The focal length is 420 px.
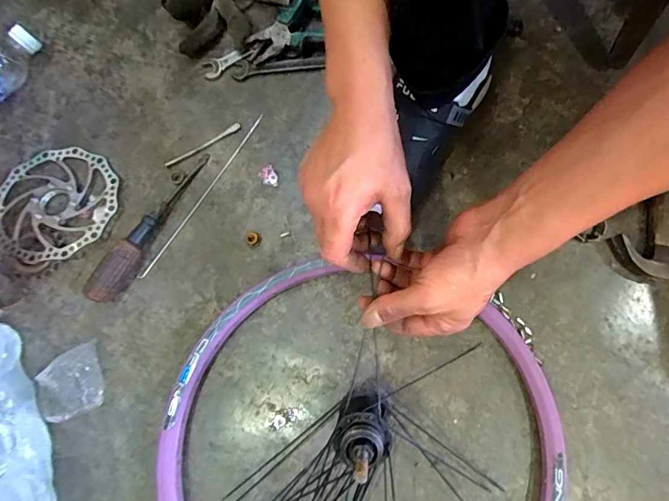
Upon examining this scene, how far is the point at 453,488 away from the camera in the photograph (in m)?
0.438

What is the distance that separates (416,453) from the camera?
0.451 metres

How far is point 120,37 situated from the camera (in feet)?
2.030

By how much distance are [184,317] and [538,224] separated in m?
0.408

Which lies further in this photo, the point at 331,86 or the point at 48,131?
the point at 48,131

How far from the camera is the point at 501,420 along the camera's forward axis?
44.6cm

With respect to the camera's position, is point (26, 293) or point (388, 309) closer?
point (388, 309)

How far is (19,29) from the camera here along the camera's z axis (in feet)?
1.937

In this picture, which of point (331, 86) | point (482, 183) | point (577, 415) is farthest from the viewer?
point (482, 183)

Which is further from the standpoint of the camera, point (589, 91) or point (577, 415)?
point (589, 91)

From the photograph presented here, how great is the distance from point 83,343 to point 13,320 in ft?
0.323

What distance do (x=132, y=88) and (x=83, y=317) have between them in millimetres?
309

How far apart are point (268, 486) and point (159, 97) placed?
1.661 ft

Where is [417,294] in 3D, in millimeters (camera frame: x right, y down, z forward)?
(67, 34, 329)

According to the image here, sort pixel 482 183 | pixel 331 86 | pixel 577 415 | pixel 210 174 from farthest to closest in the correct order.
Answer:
pixel 210 174 > pixel 482 183 > pixel 577 415 > pixel 331 86

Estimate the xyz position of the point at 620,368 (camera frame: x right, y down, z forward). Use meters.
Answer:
(0.318, 0.131, 0.442)

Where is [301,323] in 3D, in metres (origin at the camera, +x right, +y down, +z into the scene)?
(-0.036, 0.086, 0.504)

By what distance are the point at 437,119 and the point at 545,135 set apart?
0.557 ft

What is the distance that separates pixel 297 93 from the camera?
56.9 cm

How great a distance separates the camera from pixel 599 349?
1.472 feet

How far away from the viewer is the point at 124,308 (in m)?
0.530

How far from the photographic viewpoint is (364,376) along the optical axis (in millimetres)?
475

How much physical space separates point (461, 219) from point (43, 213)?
0.510 metres
